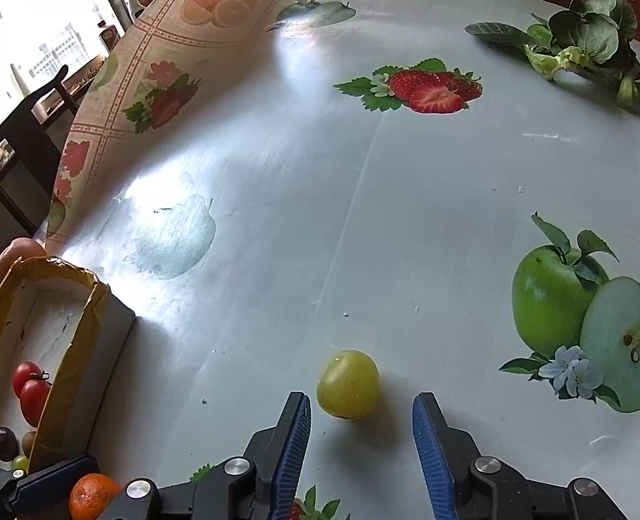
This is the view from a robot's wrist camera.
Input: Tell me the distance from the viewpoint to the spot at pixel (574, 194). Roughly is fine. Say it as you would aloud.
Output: Fourteen centimetres.
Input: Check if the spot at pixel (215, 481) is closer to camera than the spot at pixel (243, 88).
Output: Yes.
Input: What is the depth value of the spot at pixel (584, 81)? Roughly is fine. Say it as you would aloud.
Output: Eighteen centimetres.
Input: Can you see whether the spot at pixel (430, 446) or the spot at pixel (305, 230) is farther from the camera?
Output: The spot at pixel (305, 230).
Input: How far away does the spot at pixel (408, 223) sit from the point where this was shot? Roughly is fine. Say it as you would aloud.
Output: Sixteen centimetres.
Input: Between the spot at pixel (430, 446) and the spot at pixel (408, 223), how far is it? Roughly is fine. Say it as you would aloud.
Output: Ten centimetres.
